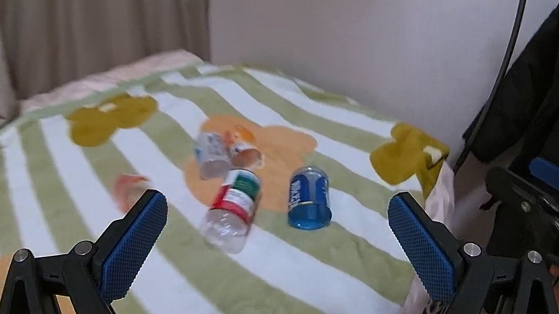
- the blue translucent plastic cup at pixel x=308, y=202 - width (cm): 7
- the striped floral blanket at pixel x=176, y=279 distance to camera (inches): 13
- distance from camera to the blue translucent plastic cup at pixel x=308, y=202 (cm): 40
